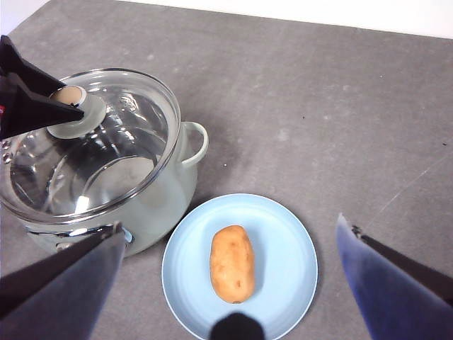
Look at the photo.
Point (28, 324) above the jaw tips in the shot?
no
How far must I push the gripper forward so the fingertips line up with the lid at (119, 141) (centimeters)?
approximately 38.2 cm
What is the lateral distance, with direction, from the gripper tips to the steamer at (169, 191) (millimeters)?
78 mm to the left
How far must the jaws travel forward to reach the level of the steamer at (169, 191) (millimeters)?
approximately 250 mm
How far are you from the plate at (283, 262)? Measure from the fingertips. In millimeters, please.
approximately 315 mm
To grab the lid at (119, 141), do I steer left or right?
left
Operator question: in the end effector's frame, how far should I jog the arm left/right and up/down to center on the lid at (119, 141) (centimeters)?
18.0 cm to the left and 7.3 cm down
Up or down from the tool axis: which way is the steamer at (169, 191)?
down
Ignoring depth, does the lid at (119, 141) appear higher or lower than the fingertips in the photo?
higher
